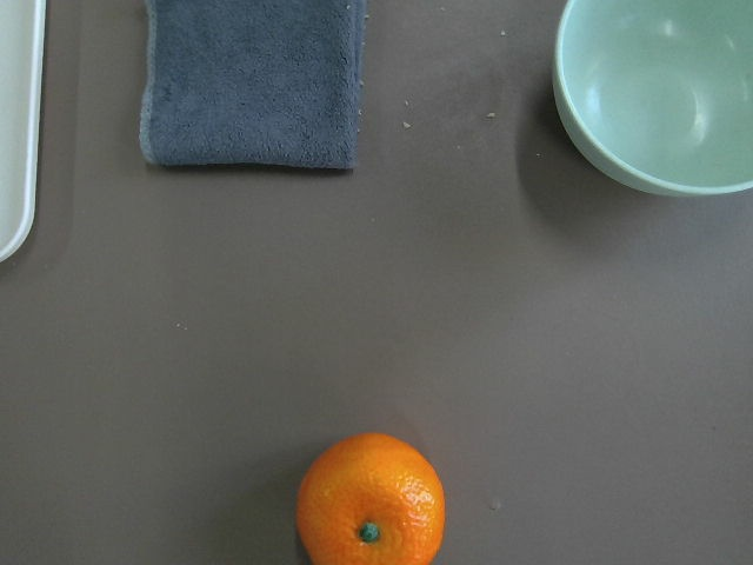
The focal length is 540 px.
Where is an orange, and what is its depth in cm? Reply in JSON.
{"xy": [370, 494], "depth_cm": 24.6}
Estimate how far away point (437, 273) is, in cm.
31.0
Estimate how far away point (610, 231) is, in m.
0.309
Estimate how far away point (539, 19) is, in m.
0.324
